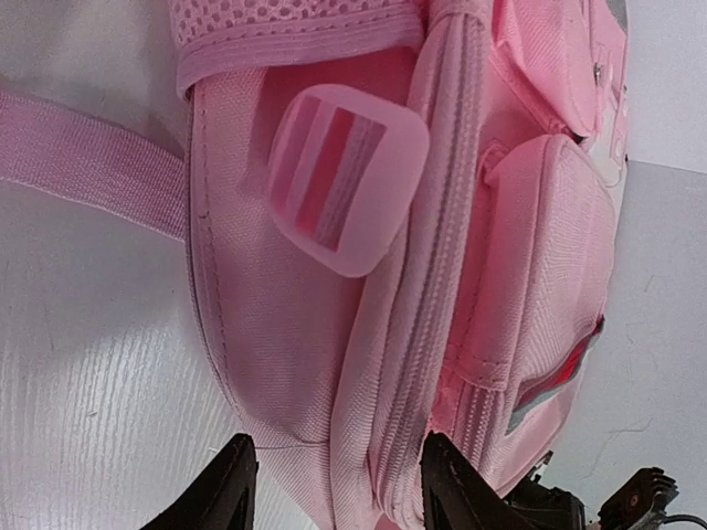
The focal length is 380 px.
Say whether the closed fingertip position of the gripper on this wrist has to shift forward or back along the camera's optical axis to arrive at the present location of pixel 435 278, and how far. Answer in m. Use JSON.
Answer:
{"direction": "back", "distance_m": 0.018}

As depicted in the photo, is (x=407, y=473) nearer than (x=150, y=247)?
Yes

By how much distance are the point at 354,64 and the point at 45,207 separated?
10.0 centimetres

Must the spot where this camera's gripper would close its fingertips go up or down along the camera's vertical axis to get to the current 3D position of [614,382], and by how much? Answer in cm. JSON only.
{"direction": "down", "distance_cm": 22.8}

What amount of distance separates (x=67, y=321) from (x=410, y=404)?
0.11 meters

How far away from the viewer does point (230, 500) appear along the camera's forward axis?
0.217ft

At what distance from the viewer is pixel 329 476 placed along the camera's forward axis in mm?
93

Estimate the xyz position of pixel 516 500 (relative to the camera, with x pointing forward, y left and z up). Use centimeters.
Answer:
(55.6, -32.4, -45.7)

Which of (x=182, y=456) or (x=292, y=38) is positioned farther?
(x=182, y=456)

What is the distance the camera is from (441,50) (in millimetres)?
69

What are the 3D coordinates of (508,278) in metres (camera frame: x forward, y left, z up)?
(0.096, -0.045, -0.006)

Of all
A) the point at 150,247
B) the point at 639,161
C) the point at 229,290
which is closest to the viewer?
the point at 229,290

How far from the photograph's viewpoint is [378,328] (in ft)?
0.26

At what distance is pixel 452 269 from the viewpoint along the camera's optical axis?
76mm

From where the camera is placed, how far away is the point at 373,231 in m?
0.07

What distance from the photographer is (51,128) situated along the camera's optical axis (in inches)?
3.41

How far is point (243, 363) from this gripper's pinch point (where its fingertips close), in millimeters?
36

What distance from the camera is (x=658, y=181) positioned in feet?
2.29

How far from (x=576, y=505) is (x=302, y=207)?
0.29 meters

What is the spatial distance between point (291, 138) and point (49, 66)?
0.09m

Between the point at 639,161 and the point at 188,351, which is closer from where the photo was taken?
the point at 188,351

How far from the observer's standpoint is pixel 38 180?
0.287 ft

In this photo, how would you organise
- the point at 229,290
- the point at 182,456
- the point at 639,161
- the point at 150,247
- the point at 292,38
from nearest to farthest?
the point at 292,38 < the point at 229,290 < the point at 150,247 < the point at 182,456 < the point at 639,161

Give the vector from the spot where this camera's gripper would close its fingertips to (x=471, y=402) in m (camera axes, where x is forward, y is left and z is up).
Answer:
(0.003, -0.035, 0.011)

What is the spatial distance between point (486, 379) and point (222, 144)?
0.300ft

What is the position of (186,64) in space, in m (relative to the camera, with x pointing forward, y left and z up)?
(0.076, 0.038, 0.046)

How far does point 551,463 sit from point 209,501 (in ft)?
3.04
